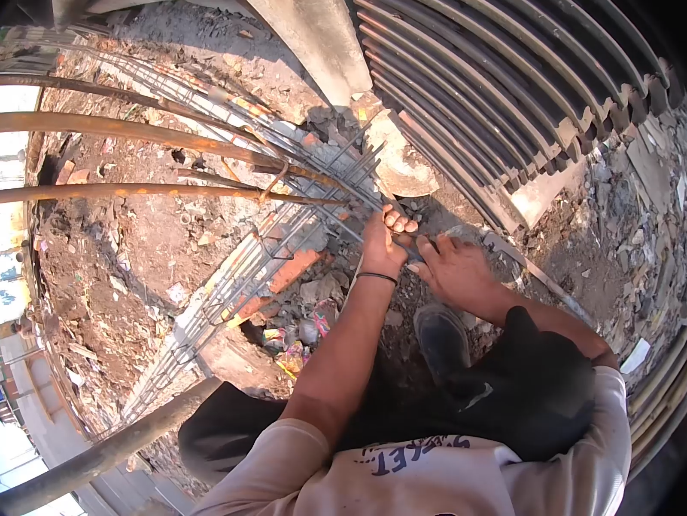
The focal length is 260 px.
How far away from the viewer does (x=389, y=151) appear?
60.0 cm

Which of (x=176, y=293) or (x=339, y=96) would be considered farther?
(x=176, y=293)

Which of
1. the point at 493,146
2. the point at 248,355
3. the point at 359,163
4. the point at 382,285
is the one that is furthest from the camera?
the point at 248,355

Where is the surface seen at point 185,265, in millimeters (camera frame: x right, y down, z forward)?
(-538, 24, 783)

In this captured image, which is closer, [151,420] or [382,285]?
[382,285]

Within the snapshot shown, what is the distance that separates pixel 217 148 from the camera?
172 mm

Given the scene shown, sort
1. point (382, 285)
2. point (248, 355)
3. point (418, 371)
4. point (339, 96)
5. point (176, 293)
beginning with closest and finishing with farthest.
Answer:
point (382, 285) < point (339, 96) < point (418, 371) < point (248, 355) < point (176, 293)

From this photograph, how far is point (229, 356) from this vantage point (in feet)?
2.415

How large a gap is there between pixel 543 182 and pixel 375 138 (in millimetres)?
394

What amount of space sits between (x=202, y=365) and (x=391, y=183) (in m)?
0.833

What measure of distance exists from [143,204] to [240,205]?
1.342 ft

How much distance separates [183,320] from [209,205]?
0.403 metres

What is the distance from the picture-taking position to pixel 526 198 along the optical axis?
40.7 cm

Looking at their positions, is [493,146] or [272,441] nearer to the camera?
[272,441]

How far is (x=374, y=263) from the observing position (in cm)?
41.0

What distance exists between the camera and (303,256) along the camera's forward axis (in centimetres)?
61.0

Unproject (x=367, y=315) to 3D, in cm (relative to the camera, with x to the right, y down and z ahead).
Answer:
(3.5, 8.3, 37.5)

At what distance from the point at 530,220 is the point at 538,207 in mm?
34

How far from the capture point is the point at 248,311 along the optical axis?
681mm

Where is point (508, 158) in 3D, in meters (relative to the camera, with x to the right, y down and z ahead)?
(0.227, -0.136, 0.292)

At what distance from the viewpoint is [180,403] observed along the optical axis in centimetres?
58.0

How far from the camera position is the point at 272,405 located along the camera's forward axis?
39.8 cm

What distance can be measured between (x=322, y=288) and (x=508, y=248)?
18.72 inches
